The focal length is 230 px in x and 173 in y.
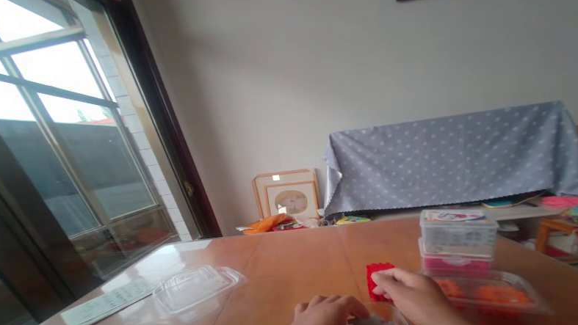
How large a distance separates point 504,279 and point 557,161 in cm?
163.5

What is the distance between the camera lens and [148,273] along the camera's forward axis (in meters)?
0.693

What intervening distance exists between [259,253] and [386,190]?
41.94 inches

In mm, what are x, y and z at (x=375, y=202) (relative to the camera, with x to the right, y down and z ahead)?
(575, 344, 1484)

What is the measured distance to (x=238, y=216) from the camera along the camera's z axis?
1834 millimetres

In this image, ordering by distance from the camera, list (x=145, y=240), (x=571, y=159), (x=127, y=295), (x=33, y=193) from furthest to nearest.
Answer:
(x=145, y=240), (x=571, y=159), (x=33, y=193), (x=127, y=295)

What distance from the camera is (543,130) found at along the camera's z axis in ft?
4.470

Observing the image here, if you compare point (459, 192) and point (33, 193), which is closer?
point (33, 193)

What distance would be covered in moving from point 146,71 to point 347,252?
5.355 ft

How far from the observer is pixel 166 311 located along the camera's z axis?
394 mm

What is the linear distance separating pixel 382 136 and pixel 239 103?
42.28 inches

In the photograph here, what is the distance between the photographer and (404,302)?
25.2cm

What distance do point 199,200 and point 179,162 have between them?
368 mm

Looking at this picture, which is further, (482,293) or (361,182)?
(361,182)

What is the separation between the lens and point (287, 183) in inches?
70.72

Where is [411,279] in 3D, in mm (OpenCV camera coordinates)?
(177, 220, 287)

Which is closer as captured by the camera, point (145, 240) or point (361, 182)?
point (361, 182)

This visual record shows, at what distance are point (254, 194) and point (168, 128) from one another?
0.788 m

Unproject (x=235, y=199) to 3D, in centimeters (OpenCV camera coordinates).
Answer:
(-42.0, 38.9, 182.9)

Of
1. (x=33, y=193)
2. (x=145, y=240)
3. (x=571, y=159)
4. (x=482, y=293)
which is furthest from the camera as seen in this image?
(x=145, y=240)

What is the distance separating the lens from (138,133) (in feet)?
5.640

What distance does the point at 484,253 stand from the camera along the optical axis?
37.6 centimetres

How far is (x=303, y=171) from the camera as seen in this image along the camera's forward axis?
1.751 meters
